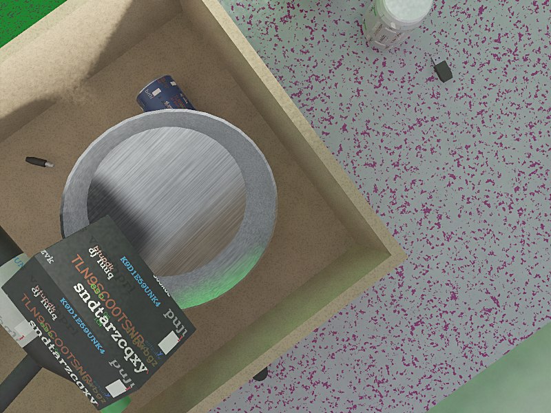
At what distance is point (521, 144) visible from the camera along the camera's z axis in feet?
2.331

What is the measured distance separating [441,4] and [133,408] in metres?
0.664

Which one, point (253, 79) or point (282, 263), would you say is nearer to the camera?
point (253, 79)

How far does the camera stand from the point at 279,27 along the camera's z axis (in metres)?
0.692

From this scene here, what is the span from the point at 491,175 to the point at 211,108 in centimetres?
38.1

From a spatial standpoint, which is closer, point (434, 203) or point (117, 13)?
point (117, 13)

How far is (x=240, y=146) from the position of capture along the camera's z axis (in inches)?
23.78

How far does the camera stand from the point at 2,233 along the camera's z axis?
0.536m

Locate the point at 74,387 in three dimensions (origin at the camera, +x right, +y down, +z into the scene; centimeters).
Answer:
(-25.6, 23.1, 67.4)

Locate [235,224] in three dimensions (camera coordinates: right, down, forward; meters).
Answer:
(-0.050, 0.023, 0.660)

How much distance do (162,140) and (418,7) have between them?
32.6 centimetres

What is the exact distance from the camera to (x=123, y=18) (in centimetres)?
59.2

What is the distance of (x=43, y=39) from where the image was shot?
0.519 m

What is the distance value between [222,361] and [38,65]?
38.0 cm

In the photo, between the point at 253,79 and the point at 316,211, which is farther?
the point at 316,211

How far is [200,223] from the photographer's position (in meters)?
0.644

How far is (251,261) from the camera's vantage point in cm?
64.5
